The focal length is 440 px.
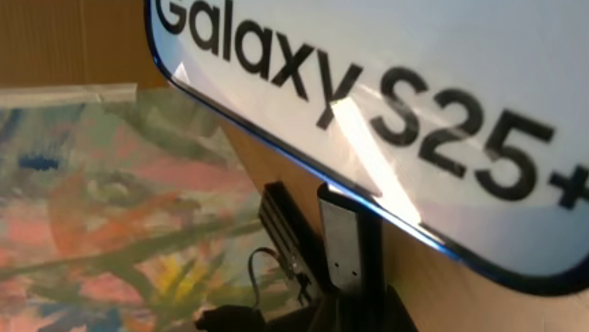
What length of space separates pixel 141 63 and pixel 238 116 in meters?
0.80

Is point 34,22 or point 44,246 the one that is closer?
point 34,22

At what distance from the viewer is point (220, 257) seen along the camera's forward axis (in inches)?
50.15

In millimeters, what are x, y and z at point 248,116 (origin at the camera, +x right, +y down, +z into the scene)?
(-6, -7, 63)

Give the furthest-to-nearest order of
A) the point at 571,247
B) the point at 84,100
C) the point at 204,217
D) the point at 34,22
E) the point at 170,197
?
the point at 204,217 → the point at 170,197 → the point at 84,100 → the point at 34,22 → the point at 571,247

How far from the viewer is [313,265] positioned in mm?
492

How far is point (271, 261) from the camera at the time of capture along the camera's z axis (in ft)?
1.79

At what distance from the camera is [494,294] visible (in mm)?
304

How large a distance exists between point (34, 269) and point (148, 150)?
0.37 metres

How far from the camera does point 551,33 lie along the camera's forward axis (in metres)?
0.03

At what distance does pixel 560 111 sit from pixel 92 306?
1304 millimetres

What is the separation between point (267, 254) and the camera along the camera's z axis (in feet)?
1.80

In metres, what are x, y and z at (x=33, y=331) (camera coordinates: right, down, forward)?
(-0.620, 0.396, 1.138)

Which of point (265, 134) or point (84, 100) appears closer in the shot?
point (265, 134)

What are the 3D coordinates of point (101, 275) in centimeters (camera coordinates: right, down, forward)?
(-45.5, 26.1, 111.7)

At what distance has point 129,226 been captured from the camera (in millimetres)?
1052

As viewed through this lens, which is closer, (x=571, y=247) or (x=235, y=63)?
(x=571, y=247)

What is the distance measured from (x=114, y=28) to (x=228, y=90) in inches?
30.40

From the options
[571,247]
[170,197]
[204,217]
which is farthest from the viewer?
[204,217]

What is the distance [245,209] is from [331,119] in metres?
1.15

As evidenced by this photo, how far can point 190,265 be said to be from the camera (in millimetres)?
1239

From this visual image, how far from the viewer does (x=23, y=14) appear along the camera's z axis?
690mm

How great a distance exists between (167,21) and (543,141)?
58 millimetres
